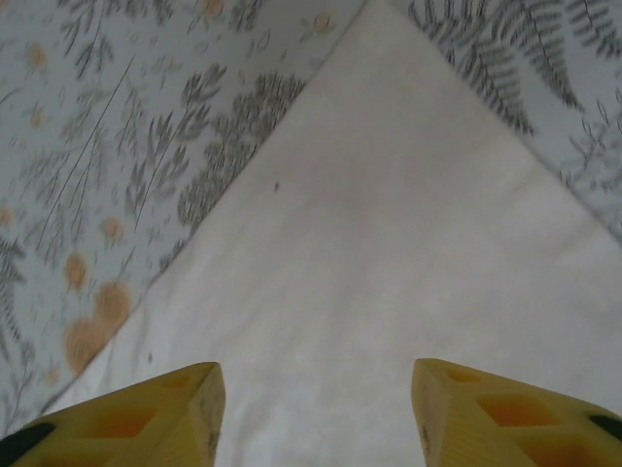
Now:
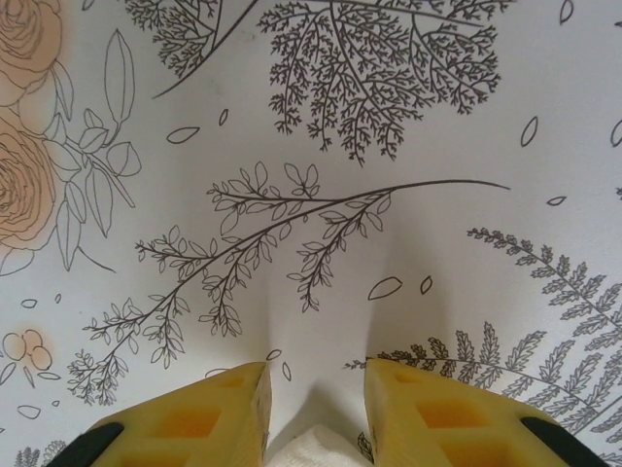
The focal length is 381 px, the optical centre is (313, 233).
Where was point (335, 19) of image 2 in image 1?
out of view
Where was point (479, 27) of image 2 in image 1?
out of view
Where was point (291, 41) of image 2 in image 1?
out of view
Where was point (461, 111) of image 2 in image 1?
out of view
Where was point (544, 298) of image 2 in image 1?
out of view
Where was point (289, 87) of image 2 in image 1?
out of view
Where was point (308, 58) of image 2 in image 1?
out of view
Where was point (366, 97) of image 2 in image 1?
out of view
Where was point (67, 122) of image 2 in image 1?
out of view
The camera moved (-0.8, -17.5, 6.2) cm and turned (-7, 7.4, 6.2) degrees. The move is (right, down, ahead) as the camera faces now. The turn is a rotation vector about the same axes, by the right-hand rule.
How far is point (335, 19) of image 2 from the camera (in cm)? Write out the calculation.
In image 1: out of view, so can't triangulate
Depth by eye ≈ 7.7 cm
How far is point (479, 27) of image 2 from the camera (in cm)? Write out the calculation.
In image 1: out of view, so can't triangulate
Depth by eye ≈ 7.2 cm
